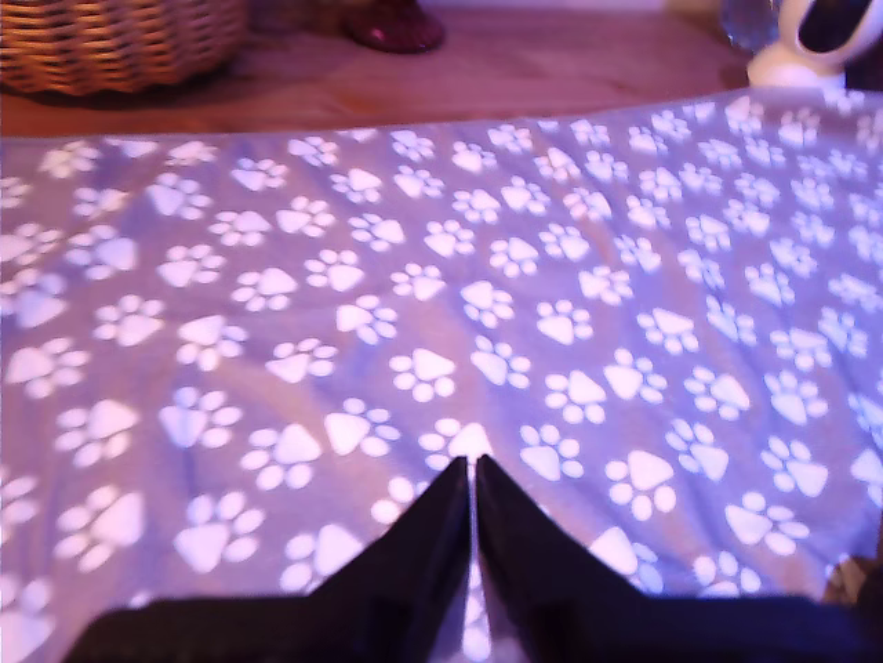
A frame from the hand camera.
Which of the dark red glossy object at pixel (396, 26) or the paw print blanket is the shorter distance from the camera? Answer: the paw print blanket
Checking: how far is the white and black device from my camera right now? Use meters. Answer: 0.508 meters
